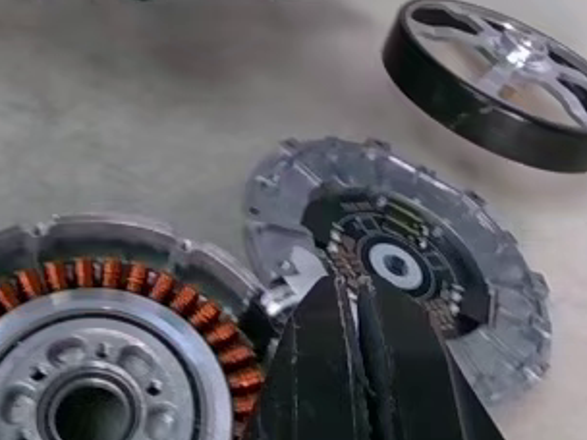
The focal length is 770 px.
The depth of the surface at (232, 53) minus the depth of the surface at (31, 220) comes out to 5.7cm.
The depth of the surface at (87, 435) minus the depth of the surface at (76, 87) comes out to -7.9cm.
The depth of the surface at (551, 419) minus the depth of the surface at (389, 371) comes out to 12.9cm.
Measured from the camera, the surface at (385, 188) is 21.8cm away.
